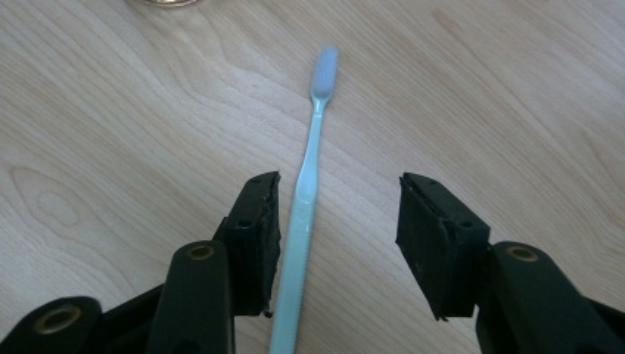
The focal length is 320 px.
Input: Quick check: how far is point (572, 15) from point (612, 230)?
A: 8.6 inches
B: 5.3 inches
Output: B: 5.3 inches
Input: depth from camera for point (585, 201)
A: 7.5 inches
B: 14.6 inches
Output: A: 7.5 inches
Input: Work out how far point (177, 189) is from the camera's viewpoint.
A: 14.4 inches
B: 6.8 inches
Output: B: 6.8 inches
